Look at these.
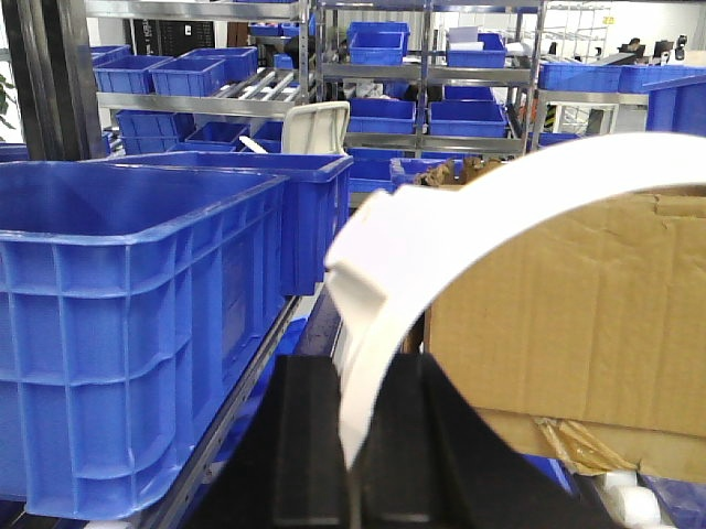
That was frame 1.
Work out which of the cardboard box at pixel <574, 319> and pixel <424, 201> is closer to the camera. Pixel <424, 201>.
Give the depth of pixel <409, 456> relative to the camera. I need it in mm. 85 millimeters.
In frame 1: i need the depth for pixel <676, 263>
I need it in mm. 347 millimeters.
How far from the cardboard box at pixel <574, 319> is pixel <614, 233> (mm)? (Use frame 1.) 63 millimeters.
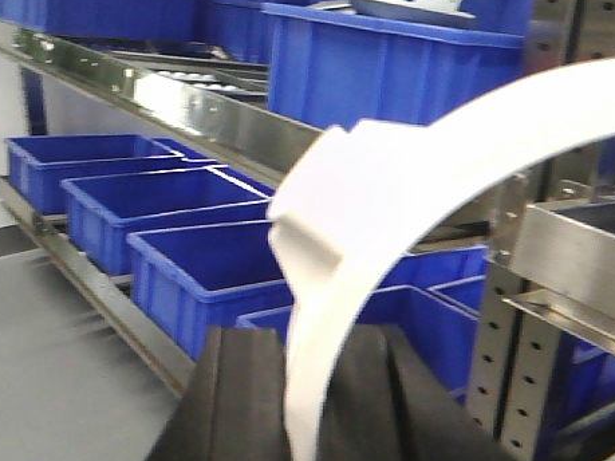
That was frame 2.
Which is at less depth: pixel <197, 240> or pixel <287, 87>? Pixel <287, 87>.
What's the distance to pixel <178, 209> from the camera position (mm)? 2019 millimeters.
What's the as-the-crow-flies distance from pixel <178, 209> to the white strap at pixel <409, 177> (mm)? 1975 millimeters.
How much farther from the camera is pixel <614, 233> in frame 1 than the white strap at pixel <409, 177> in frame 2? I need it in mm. 266 millimeters.
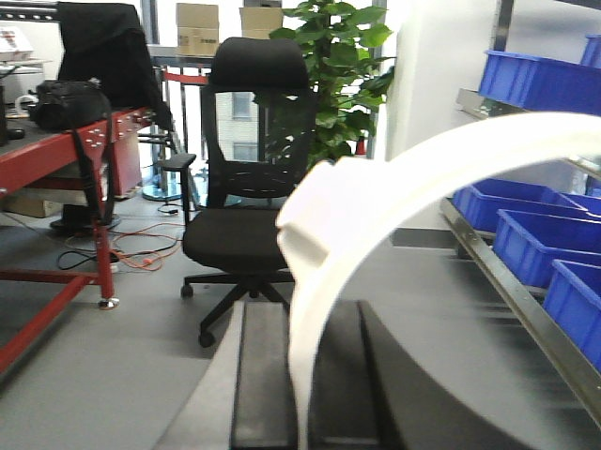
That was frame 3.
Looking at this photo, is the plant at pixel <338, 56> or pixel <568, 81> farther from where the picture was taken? The plant at pixel <338, 56>.
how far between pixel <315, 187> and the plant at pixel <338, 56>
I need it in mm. 2565 millimeters.
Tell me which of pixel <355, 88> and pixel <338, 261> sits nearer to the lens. Pixel <338, 261>.
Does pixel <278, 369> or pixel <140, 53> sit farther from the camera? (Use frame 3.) Pixel <140, 53>.
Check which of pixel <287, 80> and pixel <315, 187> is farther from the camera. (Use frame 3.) Pixel <287, 80>.
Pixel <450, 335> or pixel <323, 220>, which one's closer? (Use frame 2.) Pixel <323, 220>.
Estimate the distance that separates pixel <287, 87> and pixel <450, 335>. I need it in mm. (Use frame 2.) 712 millimeters.
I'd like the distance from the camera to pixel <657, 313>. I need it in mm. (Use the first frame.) 354 millimeters.
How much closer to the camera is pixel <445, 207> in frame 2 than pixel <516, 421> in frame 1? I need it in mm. 307 millimeters.
